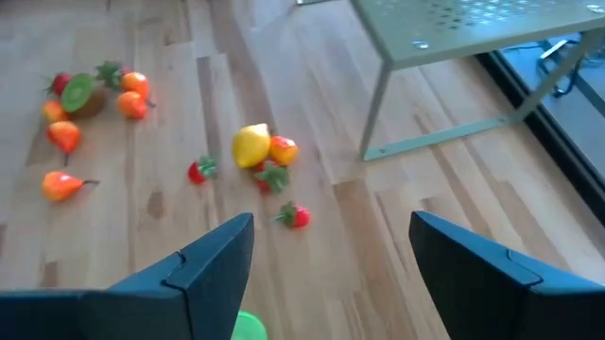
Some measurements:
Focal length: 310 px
Operator: In this image, how far are the gripper's fingertips from the yellow lemon at (252, 138)?
[A] 83 mm
[B] 428 mm
[C] 248 mm
[D] 144 mm
Robot: [C]
